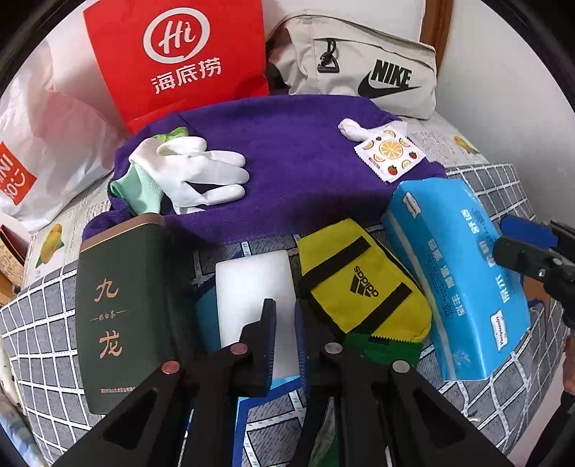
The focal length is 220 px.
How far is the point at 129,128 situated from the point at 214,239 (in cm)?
26.4

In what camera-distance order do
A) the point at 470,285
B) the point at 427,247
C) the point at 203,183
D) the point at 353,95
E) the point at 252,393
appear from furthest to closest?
the point at 353,95 → the point at 203,183 → the point at 427,247 → the point at 470,285 → the point at 252,393

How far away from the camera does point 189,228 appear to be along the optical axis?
0.487 ft

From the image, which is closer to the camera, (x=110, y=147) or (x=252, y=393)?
(x=252, y=393)

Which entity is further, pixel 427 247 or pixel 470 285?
pixel 427 247

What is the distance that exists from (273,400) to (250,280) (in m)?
0.09

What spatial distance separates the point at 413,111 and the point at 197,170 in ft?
1.29

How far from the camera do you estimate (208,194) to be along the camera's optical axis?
179mm

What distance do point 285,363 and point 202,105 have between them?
0.33m

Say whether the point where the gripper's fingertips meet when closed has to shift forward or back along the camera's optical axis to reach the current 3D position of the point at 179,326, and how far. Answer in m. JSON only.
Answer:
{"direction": "back", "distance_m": 0.024}

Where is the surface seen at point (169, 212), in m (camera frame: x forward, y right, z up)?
(0.186, -0.108, 0.035)

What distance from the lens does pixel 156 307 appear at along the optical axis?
0.320 ft

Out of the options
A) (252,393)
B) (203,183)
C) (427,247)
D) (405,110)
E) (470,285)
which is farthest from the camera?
(405,110)

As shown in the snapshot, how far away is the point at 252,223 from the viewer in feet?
0.53

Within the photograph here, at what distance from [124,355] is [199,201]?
13.2cm

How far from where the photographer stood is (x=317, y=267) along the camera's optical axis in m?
0.15

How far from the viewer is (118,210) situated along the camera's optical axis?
0.15 meters

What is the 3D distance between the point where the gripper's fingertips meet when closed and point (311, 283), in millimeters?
25

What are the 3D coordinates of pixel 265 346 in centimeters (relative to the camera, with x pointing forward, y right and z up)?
(8.4, -0.7, -3.9)

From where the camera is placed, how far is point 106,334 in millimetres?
85

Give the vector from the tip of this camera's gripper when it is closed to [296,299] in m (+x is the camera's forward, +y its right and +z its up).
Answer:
(0.000, 0.008, 0.005)

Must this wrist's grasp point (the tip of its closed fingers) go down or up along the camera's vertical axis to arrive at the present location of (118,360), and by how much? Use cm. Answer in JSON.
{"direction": "down", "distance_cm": 2.3}

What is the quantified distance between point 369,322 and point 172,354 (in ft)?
0.38

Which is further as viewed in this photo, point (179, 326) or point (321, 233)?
point (321, 233)

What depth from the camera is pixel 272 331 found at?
9.9 cm

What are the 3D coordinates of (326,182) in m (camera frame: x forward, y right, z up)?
(0.210, 0.042, 0.067)

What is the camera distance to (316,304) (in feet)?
0.44
